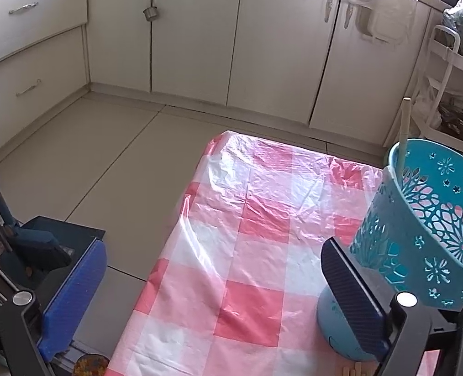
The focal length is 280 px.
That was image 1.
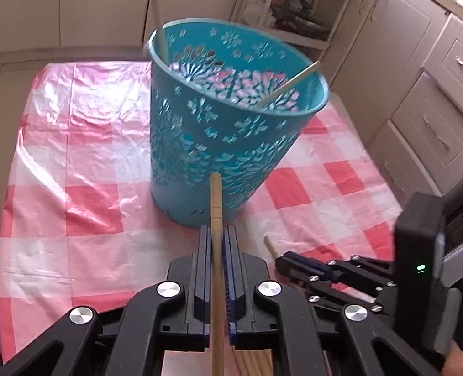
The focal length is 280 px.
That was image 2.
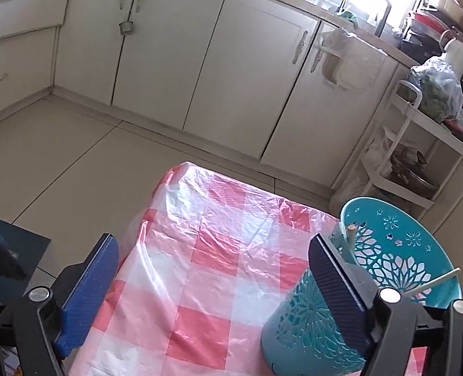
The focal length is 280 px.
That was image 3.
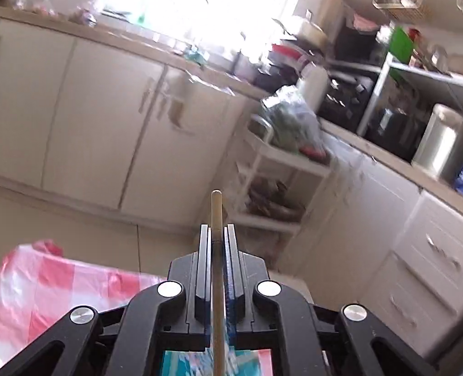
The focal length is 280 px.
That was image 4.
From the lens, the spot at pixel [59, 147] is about 38.7 inches away.
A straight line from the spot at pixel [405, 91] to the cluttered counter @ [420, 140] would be 15.0 inches long.
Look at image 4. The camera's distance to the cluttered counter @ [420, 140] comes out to 40.9 inches.
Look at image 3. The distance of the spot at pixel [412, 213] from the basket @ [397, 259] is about 42.6 inches.
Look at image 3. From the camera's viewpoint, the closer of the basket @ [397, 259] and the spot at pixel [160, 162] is the basket @ [397, 259].
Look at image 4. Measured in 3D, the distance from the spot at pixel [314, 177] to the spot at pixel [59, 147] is 43.0 inches.
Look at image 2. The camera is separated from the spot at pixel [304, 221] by 12.4 inches.
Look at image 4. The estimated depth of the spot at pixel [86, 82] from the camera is 35.6 inches.
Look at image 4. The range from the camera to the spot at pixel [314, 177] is 47.3 inches.
